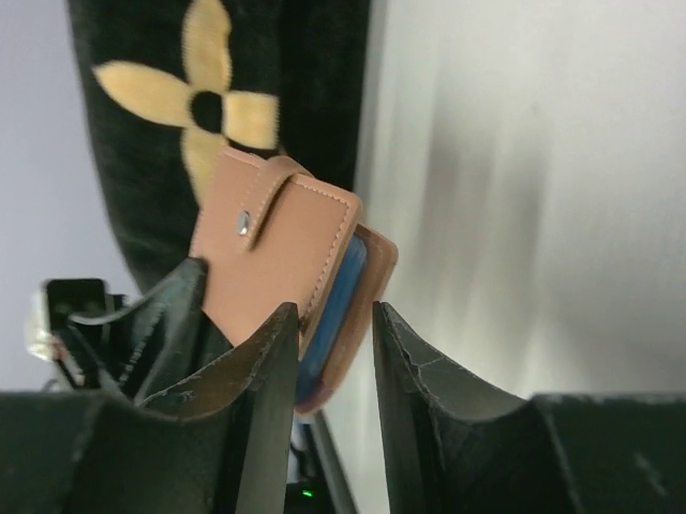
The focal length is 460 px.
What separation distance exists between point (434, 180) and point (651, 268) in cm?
12.1

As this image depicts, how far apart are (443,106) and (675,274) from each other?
0.134 metres

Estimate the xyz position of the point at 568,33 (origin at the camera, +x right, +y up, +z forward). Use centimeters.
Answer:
(6.5, 6.5, 13.4)

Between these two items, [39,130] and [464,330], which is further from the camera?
[39,130]

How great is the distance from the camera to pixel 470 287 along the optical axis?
18.6cm

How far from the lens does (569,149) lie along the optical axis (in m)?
0.133

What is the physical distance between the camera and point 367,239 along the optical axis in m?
0.149

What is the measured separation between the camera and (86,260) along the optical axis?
23.92 inches

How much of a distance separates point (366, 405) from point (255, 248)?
18.1cm

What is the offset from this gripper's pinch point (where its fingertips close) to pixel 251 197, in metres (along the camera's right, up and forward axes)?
(-0.033, 0.041, 0.032)

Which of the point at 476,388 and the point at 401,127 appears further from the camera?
the point at 401,127

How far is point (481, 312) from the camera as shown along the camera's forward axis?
0.177 meters

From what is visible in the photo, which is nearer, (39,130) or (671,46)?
(671,46)

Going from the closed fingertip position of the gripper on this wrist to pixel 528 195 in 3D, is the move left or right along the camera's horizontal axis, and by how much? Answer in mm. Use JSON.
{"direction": "right", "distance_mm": 63}

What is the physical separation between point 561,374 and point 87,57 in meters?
0.336

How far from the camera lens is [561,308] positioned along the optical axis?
136 mm

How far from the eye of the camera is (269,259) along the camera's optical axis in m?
0.171

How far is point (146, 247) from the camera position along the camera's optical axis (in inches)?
13.65

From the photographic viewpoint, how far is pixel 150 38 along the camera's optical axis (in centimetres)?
29.3

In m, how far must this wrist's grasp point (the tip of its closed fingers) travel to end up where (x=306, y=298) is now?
0.010

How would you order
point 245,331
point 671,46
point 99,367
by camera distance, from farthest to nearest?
point 99,367 > point 245,331 > point 671,46

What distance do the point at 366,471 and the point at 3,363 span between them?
0.565 meters

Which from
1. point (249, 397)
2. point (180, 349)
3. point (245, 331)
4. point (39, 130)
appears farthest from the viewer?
point (39, 130)

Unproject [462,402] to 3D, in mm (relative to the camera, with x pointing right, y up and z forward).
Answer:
(19, -23, 72)

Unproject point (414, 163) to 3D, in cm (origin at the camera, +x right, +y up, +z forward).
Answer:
(3.7, 4.8, 24.0)

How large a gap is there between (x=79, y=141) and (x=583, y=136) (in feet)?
1.953

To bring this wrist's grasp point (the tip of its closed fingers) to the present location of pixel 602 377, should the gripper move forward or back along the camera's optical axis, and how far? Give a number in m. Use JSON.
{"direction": "back", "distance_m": 0.029}
